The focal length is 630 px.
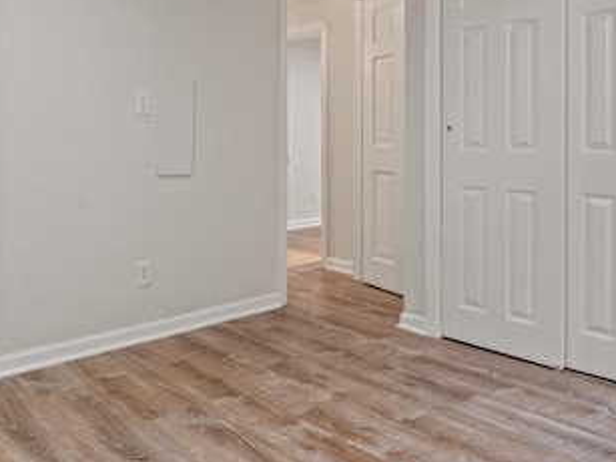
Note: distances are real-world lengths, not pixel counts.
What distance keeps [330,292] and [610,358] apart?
206 cm

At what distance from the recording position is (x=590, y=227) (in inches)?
118

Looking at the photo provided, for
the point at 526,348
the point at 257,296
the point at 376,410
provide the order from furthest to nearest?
1. the point at 257,296
2. the point at 526,348
3. the point at 376,410

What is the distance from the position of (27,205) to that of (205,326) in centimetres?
128

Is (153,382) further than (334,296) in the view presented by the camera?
No

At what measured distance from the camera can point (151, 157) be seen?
346 centimetres

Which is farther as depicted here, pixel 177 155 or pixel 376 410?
pixel 177 155

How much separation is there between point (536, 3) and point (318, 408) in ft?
7.11

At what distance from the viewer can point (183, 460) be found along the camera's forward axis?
228cm

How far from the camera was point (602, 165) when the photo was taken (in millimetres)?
2907

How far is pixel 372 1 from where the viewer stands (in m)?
4.47

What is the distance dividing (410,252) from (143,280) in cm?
155

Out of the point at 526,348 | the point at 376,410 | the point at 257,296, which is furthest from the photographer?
the point at 257,296

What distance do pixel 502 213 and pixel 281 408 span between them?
151 centimetres

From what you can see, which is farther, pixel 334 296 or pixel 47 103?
pixel 334 296

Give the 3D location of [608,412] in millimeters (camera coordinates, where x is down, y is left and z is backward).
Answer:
(726, -1224, -2711)

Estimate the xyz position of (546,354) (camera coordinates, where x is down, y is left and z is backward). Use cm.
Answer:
(59, -117, -321)

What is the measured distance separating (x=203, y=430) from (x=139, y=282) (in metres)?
1.21

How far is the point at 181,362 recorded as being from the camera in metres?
3.22

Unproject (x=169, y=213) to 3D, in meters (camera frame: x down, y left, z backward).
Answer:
(-0.11, 0.80, -3.59)

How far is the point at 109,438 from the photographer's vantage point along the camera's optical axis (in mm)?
2427

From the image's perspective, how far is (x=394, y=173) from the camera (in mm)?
4545

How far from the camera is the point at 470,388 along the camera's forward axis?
294cm
